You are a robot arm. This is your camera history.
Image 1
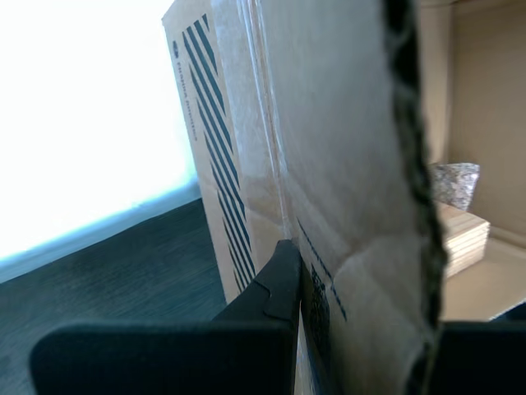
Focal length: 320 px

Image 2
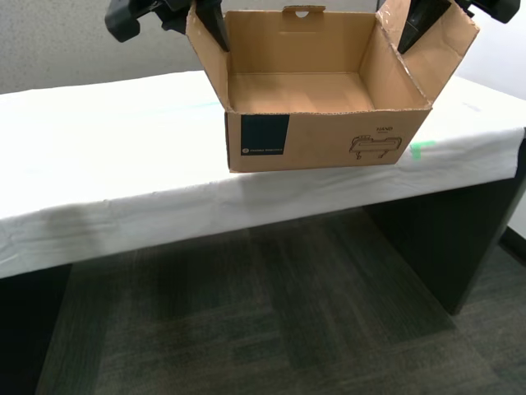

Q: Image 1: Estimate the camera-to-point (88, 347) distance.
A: 3.4 centimetres
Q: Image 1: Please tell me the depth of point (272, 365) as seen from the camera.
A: 3.5 centimetres
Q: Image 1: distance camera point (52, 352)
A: 3.4 centimetres
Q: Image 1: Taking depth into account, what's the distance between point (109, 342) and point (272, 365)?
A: 1.8 centimetres
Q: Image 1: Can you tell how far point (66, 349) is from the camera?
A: 3.4 centimetres
